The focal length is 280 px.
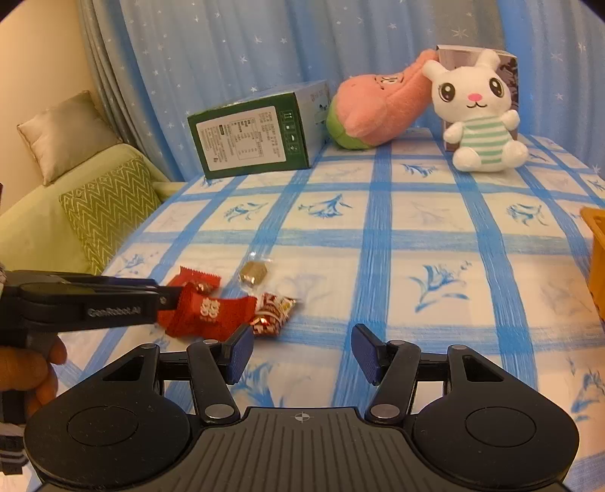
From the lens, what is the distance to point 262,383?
0.18m

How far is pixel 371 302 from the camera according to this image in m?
0.22

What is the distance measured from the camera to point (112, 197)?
35.38 inches

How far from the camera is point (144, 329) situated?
0.24 meters

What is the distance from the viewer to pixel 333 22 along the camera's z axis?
516 mm

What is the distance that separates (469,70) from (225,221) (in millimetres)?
401

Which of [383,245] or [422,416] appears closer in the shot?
[422,416]

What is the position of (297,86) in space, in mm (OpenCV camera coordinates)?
(-6, -332, 464)

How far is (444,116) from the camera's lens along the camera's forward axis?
0.34 metres

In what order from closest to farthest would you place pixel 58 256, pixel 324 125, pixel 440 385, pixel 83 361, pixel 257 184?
pixel 440 385, pixel 83 361, pixel 257 184, pixel 324 125, pixel 58 256

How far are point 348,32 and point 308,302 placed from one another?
67.9cm

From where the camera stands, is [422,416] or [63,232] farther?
[63,232]

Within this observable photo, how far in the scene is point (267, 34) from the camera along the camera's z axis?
1.935 feet

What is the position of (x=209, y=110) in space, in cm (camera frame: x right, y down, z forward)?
(-15.4, -25.4, 40.9)

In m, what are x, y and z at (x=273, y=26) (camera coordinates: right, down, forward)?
(-0.074, -0.639, 0.570)

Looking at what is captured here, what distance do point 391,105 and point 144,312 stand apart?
449 mm

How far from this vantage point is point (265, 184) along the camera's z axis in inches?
16.48

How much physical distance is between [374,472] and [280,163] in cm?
45.0

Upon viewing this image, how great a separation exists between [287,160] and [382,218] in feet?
0.69

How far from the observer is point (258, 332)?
0.20m

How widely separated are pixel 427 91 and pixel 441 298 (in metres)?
0.36

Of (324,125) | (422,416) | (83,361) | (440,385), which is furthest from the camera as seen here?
(324,125)

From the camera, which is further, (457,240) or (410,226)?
(410,226)
